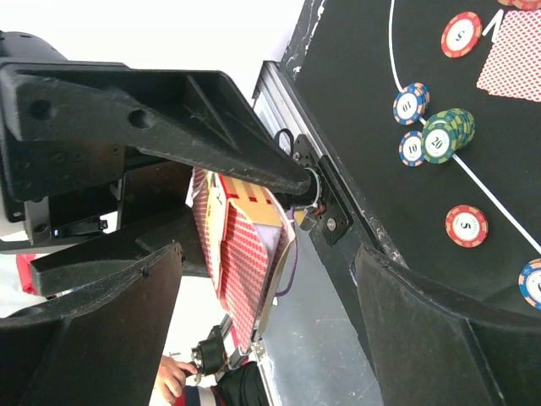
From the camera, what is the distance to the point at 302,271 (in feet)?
2.076

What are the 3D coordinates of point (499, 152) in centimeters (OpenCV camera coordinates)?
(20.7, -4.9, 29.7)

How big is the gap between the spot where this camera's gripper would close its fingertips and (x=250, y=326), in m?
0.033

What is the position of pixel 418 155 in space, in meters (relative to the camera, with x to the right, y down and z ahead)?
(0.165, -0.057, 0.370)

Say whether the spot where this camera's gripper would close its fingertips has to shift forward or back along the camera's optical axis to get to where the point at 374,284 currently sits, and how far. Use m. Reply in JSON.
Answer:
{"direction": "back", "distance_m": 0.029}

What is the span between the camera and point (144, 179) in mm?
191

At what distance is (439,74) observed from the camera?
343 mm

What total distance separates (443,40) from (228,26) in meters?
0.409

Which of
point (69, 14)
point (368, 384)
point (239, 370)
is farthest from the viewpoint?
point (239, 370)

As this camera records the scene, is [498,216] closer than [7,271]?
Yes

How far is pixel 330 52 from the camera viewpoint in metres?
0.504

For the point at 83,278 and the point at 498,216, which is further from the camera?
the point at 498,216

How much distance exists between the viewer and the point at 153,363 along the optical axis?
0.365ft

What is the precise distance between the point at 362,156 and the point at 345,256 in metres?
0.154

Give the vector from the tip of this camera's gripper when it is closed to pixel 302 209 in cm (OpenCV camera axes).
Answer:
(5.8, -1.4, 45.3)

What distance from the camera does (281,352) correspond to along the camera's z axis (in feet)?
2.442

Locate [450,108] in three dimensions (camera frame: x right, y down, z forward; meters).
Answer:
(0.184, -0.100, 0.335)

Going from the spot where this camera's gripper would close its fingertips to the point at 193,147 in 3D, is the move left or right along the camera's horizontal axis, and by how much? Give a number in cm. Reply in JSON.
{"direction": "left", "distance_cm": 3.1}

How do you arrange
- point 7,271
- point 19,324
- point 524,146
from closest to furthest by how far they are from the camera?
1. point 19,324
2. point 524,146
3. point 7,271

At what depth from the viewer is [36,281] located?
163 mm

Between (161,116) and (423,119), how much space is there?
31.4 cm

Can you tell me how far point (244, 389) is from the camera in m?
1.013

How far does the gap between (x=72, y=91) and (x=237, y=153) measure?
67 millimetres

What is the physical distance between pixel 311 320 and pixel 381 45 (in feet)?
1.521

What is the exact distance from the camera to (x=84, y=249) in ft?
0.579

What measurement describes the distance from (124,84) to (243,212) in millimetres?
76

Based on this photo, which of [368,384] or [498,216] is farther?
[368,384]
